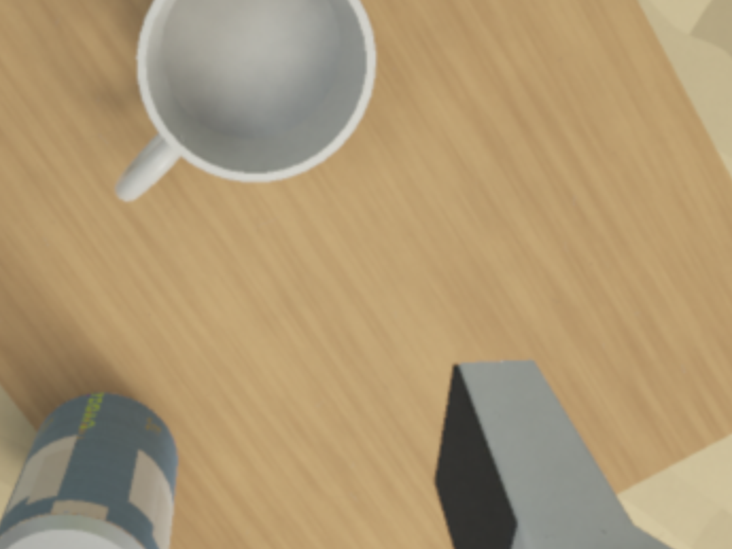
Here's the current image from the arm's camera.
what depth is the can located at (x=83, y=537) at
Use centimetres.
32.4
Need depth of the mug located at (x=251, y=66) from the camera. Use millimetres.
379
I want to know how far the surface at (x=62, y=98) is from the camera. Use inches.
14.7
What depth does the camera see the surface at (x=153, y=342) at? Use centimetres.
41.9
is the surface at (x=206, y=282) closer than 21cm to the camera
No.
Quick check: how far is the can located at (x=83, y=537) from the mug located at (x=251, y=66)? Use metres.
0.210
